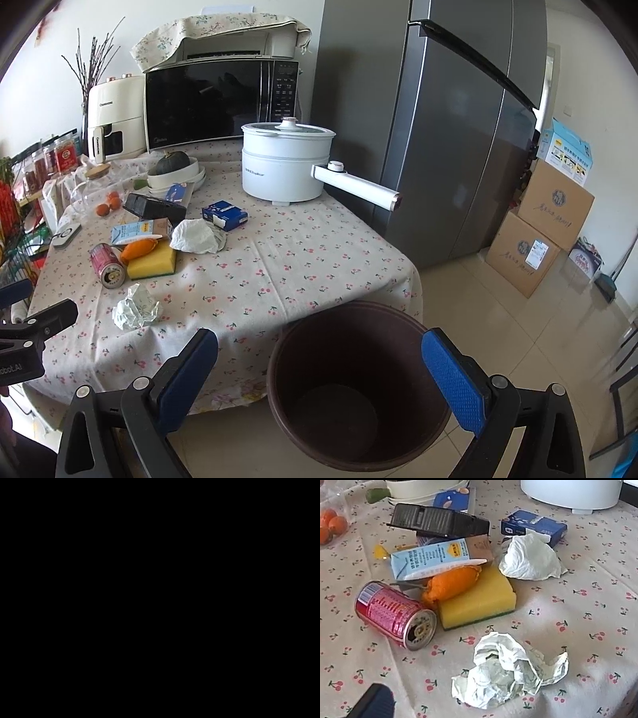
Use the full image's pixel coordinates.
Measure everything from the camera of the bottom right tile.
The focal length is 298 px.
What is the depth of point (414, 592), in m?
0.362
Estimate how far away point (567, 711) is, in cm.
26.2
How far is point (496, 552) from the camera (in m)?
0.402
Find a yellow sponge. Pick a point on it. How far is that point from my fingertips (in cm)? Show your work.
Where the fingertips would meet: at (517, 680), depth ≈ 13.1 cm
Yellow sponge: at (482, 599), depth ≈ 32.6 cm
Forward = object depth - fingertip depth = 32.6 - 13.1 = 19.5 cm
Right of the fingertips ≈ -3.9 cm
Down from the fingertips ≈ -4.0 cm
Total distance = sqrt(forward^2 + right^2 + down^2) = sqrt(19.5^2 + (-3.9)^2 + (-4.0)^2) = 20.3 cm
